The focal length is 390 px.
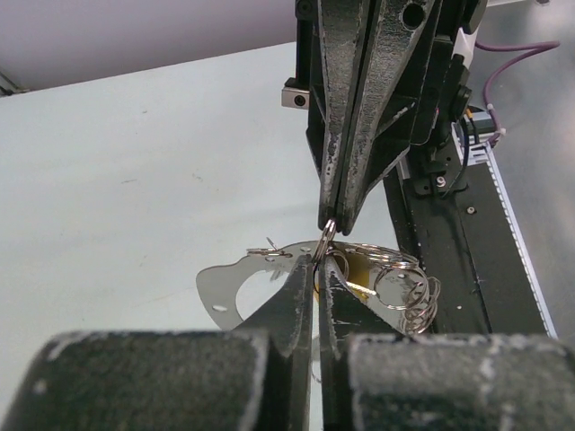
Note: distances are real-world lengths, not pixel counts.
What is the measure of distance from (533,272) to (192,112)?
564 mm

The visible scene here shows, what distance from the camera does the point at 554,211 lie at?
0.462 metres

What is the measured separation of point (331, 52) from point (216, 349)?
128mm

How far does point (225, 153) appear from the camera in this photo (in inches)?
24.24

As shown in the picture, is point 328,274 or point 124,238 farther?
point 124,238

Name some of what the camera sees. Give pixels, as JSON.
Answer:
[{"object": "loose small rings", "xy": [406, 291]}, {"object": "keyring", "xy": [267, 252]}]

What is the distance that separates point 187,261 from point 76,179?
0.854 feet

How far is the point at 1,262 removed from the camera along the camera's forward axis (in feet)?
1.998

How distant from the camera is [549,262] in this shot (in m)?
0.437

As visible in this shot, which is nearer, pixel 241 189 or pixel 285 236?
pixel 285 236

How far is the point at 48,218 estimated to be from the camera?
0.630 metres

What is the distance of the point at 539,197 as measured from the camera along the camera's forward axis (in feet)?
1.557

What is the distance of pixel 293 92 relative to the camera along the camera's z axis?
0.198 m

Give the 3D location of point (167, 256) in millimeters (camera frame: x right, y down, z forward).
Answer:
(-166, 57, 555)

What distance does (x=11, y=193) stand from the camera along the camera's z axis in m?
0.668

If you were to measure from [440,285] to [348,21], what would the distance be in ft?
1.269

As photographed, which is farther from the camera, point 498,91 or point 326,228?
point 498,91

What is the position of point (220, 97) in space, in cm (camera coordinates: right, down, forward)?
(-11.3, -20.2, 67.3)
